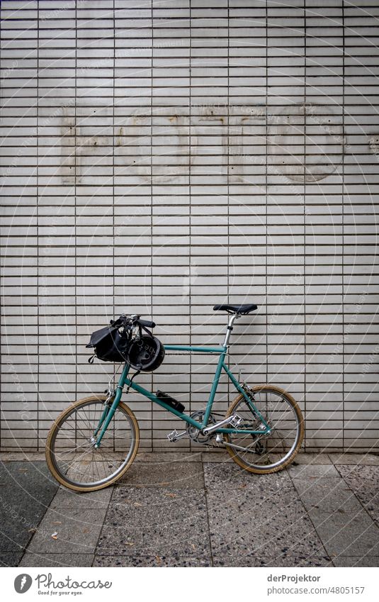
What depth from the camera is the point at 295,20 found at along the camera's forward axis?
4.46m

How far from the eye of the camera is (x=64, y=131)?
14.9ft

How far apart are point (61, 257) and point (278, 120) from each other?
113 inches

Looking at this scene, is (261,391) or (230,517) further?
(261,391)

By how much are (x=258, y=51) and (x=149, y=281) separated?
2820mm

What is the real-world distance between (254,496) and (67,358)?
2.47 metres

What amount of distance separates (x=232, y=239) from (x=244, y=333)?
1071 mm

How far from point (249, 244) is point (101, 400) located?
7.56ft

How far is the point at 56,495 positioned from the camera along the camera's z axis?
12.6 feet

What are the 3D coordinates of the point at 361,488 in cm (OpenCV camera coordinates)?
(167, 182, 393)

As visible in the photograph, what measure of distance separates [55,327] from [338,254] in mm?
3322

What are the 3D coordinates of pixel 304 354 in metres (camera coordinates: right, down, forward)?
(1.31, 0.61, 4.58)

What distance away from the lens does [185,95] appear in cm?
448

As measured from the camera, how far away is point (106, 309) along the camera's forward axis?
15.0ft

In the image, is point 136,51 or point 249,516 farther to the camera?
point 136,51

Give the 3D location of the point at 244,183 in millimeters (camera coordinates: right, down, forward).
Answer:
(610, -1315, 4520)

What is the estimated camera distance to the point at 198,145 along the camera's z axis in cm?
450

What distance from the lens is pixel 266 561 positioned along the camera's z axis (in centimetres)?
303

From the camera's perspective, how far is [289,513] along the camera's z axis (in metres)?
3.57

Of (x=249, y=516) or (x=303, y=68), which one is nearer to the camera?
(x=249, y=516)

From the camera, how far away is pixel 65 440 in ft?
15.0
